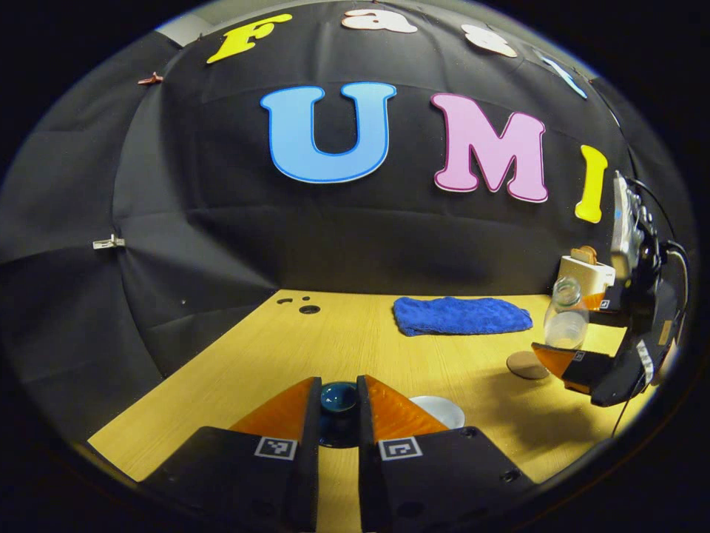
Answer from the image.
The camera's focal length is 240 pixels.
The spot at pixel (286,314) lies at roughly 21.8 inches from the camera.
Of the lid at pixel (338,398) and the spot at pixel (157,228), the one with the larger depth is the spot at pixel (157,228).
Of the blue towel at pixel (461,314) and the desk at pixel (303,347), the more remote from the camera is the blue towel.
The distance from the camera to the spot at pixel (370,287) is 26.3 inches.
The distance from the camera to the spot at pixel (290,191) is 21.5 inches.
